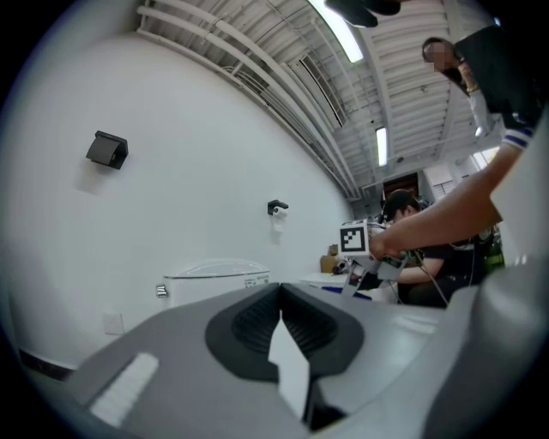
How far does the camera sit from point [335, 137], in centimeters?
237.6 centimeters

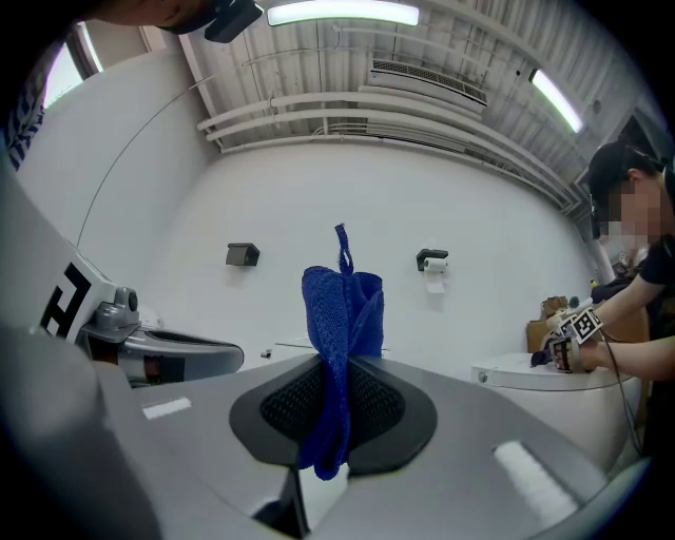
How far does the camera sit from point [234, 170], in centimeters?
131.5 centimeters

